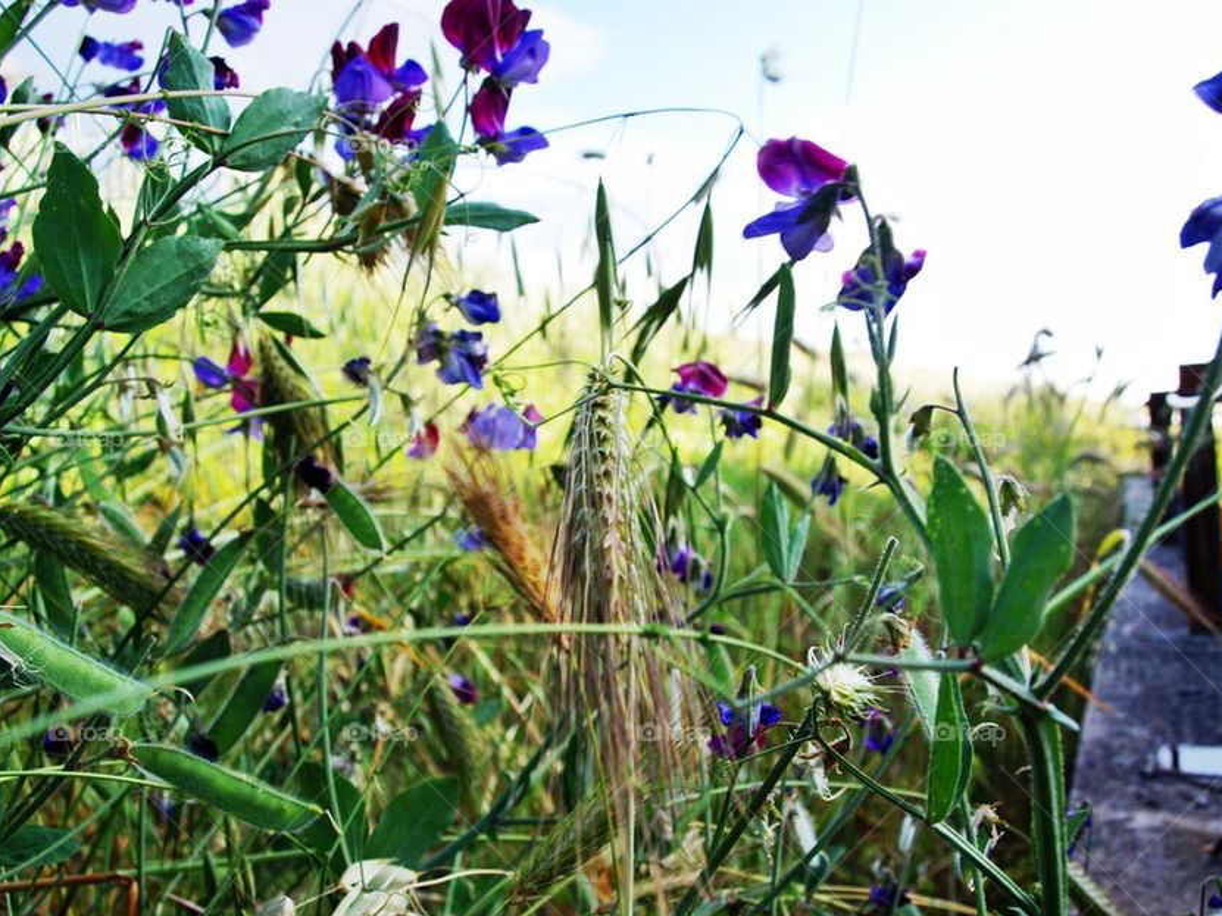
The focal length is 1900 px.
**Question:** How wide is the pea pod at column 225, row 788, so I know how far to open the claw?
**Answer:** Around 0.5 inches

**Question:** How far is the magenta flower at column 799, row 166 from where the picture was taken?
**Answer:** Around 21.7 inches

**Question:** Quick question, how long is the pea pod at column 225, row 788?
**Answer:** Around 2.3 inches

